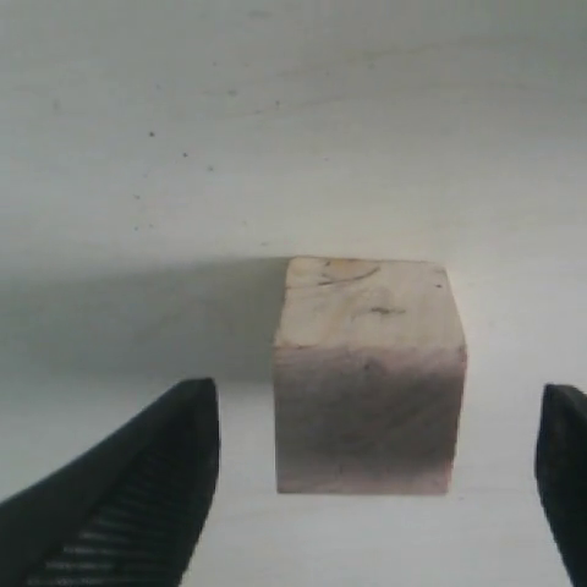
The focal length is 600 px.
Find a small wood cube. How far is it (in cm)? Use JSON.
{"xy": [369, 369], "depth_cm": 11.7}
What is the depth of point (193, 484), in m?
0.105
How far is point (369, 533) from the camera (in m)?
0.193
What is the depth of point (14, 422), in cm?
16.7
